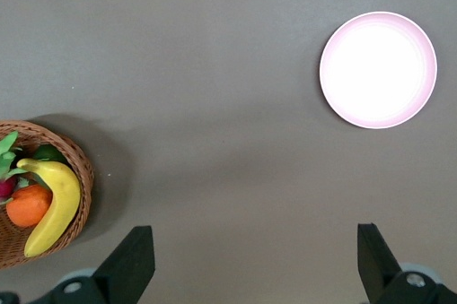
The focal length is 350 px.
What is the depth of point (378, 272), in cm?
11.6
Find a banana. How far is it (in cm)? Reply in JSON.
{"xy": [59, 178], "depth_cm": 52.8}
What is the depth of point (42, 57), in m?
0.616
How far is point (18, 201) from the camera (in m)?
0.565
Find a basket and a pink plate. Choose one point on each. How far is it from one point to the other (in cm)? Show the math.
Basket: pixel (8, 238), depth ≈ 62.1 cm
Pink plate: pixel (379, 58), depth ≈ 59.2 cm
Difference across the image ≈ 73.2 cm
Depth difference = 62.1 - 59.2 = 2.9 cm
Total distance = √(difference across the image² + depth difference²) = √(73.2² + 2.9²) = 73.3 cm
